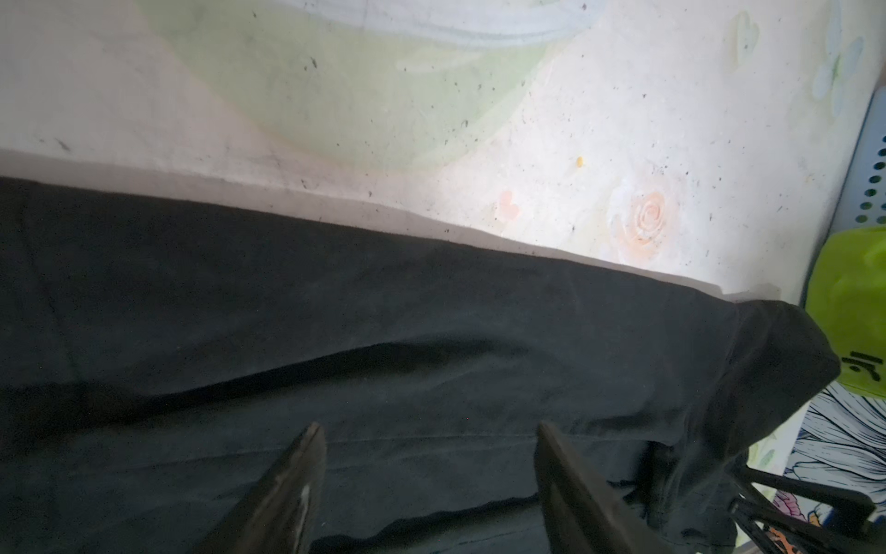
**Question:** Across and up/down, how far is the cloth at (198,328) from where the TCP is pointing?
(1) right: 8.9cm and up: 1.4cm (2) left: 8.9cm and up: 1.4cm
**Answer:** 2

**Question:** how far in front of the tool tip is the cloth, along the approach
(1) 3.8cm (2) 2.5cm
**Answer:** 1

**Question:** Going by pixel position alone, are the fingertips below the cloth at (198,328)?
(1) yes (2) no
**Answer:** 1

